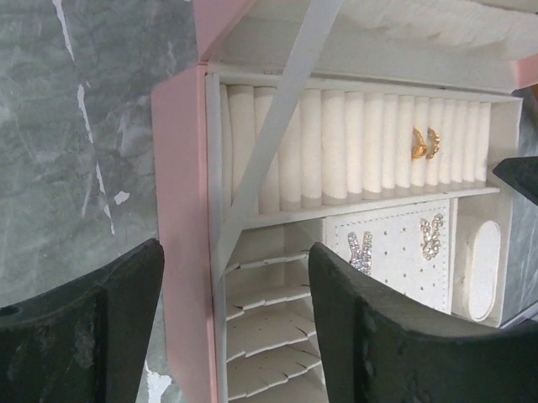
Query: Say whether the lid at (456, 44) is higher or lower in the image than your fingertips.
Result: higher
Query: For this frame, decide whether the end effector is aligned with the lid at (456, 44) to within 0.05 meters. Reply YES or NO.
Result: NO
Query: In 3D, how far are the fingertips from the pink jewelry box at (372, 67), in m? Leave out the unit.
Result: 0.115
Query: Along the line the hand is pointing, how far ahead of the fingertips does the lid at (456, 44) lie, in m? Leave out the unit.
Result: 0.106
